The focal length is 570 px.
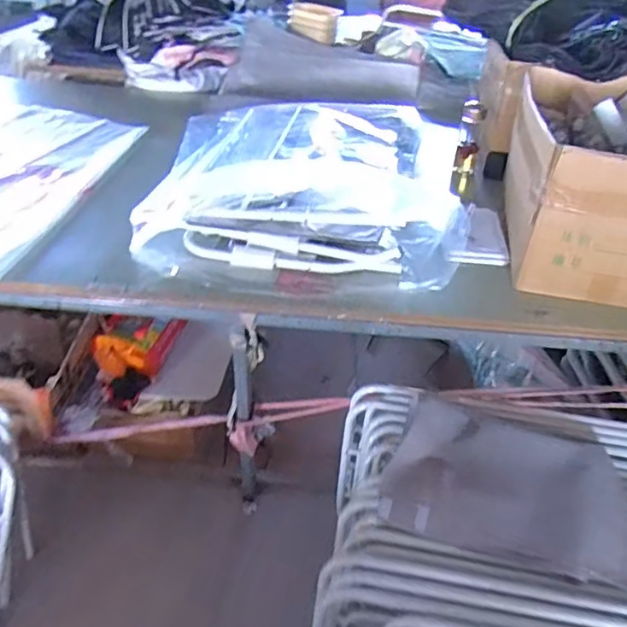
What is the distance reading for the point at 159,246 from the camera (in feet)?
3.892

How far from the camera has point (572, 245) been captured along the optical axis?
112.2cm

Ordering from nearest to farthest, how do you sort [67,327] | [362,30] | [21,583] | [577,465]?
[577,465]
[21,583]
[67,327]
[362,30]

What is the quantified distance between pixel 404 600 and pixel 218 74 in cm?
185.1

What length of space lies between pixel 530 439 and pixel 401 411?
0.280 m

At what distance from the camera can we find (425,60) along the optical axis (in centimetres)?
211.3

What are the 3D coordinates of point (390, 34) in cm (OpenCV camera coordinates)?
(29.5, -106.5, 216.4)

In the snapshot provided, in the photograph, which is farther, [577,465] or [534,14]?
[534,14]

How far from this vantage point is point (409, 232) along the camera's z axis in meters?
1.240

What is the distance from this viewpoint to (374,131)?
162.8 cm

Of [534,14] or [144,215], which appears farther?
[534,14]

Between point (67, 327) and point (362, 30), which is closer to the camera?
point (67, 327)

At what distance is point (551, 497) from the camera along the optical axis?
3.593ft

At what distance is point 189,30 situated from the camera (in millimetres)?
2062

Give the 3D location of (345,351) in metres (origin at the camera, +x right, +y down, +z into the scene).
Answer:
(0.116, 0.137, 2.047)

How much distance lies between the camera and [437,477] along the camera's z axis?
1.138 m

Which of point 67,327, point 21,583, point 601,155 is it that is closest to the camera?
point 601,155

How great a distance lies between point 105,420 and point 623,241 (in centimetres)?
126.9

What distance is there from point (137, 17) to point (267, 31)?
484 mm

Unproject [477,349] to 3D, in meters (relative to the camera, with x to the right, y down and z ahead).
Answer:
(0.553, 0.123, 1.915)

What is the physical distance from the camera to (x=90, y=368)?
1.539m

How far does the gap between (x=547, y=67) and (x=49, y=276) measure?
128.6 cm

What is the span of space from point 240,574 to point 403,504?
2.092ft
